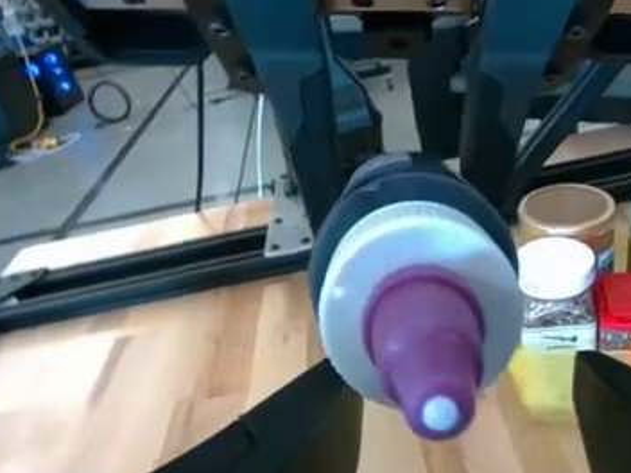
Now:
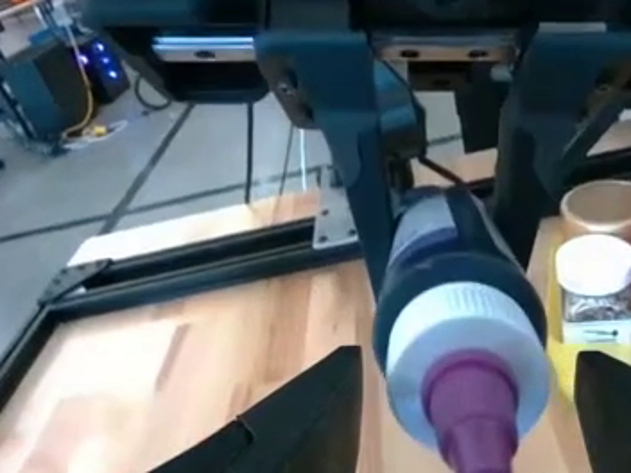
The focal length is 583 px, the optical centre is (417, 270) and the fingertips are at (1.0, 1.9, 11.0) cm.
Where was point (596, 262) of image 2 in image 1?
[554, 264]
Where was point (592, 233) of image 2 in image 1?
[551, 236]
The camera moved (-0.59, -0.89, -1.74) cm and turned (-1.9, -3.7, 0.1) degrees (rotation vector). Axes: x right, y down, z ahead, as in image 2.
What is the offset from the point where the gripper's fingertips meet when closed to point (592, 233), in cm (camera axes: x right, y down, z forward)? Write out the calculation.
In image 1: (551, 236)
Lens distortion: small
Corrected for the turn = (551, 236) rotated by (1.9, 3.7, -0.1) degrees = (592, 216)
Parallax in y = 216 - 233 = -17 px
Pixels from centre = 216 - 270 = -54 px
Depth = (focal length * move down - pixels from centre * move ahead) / parallax = (583 * (-0.89) - (-54) * (-1.74)) / (-17) = (-518.87 - 93.96) / (-17) = -612.83 / (-17) = 36.0 cm
Right of the camera = (x - centre x) * depth / focal length = (592 - 417) * 36.0 / 583 = 10.8 cm
Down from the camera = (y - centre y) * depth / focal length = (233 - 270) * 36.0 / 583 = -2.3 cm
From the fingertips = (right, down, depth) - fingertips = (10.8, -2.3, 36.0) - (1.0, 1.9, 11.0) = (9.8, -4.2, 25.0) cm
Would closing now pinch that exact spot? no
